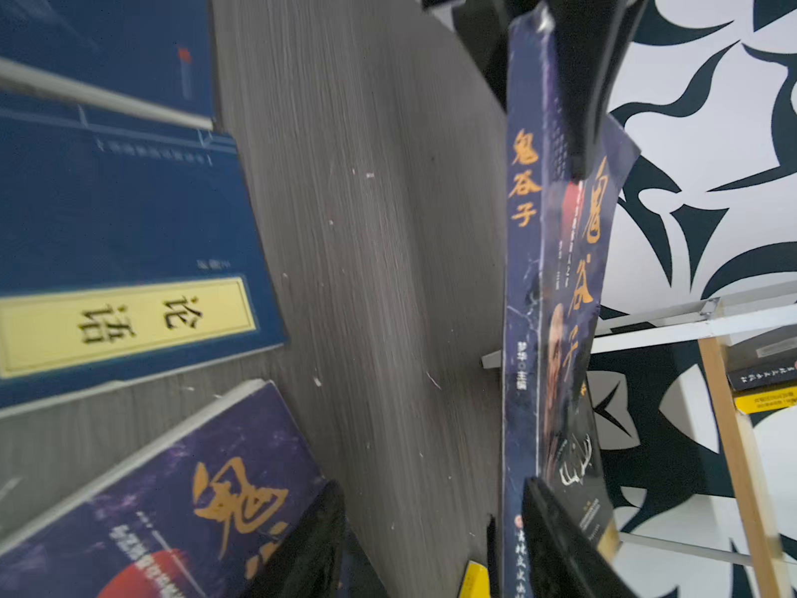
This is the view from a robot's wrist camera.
In this wrist-cam shot, is the dark book at (792, 354) on the left or the right side of the fingers? -> right
What forward distance along the approach axis separates the fingertips from the dark book at (792, 354)? Answer in centimetres. Leave out the unit. -> 11.7
